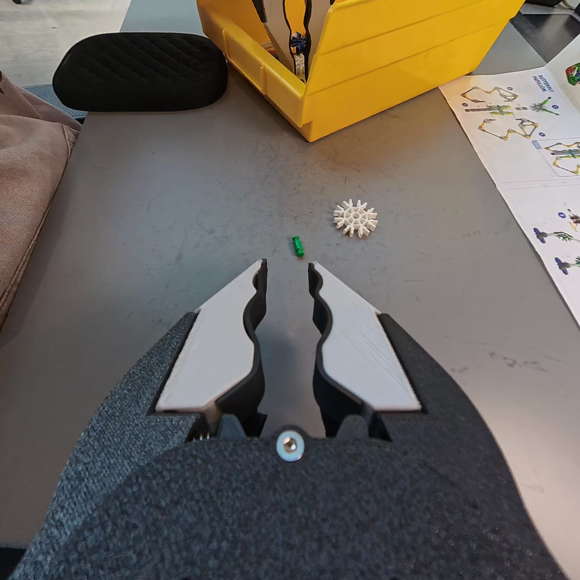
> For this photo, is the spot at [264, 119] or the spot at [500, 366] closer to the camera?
the spot at [500, 366]
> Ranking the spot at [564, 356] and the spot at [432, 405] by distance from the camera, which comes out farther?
the spot at [564, 356]
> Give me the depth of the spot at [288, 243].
20.5 cm
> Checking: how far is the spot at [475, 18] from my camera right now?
23.6 cm
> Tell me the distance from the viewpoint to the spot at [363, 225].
21.1 cm
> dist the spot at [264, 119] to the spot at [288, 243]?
16.5 cm
